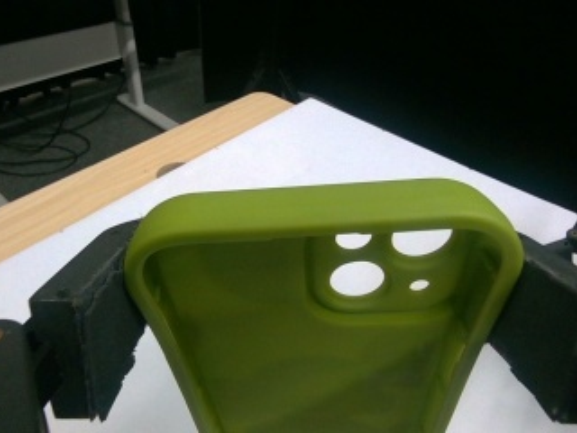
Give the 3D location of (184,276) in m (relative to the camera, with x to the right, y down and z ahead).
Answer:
(-0.021, 0.012, 0.080)

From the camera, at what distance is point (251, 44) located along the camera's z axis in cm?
156.3

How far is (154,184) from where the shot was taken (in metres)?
0.42

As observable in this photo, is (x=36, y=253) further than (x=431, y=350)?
Yes

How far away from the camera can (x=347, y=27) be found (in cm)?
121.7

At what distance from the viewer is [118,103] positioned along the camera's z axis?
185.4 centimetres

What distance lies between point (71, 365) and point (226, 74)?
1679mm

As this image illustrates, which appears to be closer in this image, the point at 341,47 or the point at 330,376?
the point at 330,376

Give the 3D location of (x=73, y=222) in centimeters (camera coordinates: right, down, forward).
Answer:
(-22.2, 0.7, 39.3)

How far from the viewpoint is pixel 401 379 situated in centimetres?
10.0

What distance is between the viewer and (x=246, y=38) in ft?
5.05

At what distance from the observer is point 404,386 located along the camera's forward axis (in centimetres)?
10.2

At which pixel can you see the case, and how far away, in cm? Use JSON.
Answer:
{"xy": [253, 361], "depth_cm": 9.6}

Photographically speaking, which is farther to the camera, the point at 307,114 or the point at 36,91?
the point at 36,91

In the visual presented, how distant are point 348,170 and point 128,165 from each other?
26.6 cm

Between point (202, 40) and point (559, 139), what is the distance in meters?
1.23

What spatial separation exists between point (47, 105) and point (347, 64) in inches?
55.44

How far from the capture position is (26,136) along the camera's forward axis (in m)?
1.59
